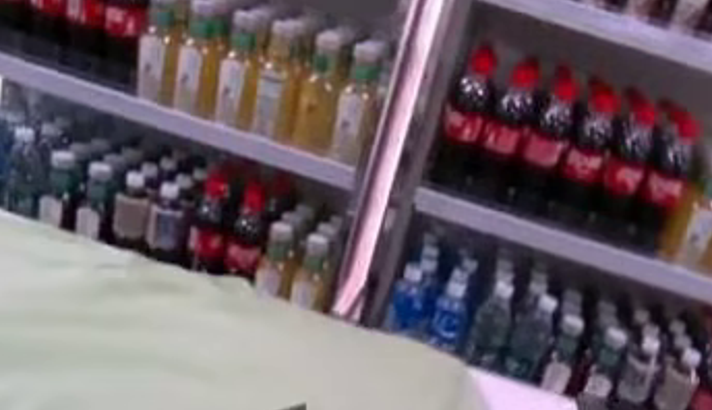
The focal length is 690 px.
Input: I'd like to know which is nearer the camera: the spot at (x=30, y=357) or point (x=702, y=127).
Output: The spot at (x=30, y=357)
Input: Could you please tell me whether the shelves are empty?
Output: No, they aren't.
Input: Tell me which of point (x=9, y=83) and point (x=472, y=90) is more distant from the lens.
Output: Point (x=9, y=83)
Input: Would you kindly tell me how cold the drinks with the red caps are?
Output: I'm afraid I can't tell their temperature from a photo.
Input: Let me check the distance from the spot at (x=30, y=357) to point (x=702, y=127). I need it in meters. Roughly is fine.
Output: 1.33 m
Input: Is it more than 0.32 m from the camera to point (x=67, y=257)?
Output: Yes
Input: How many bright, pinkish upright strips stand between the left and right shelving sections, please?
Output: There is one bright upright strip between them.
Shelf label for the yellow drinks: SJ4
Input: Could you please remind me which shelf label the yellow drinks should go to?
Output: Shelf label SJ4.
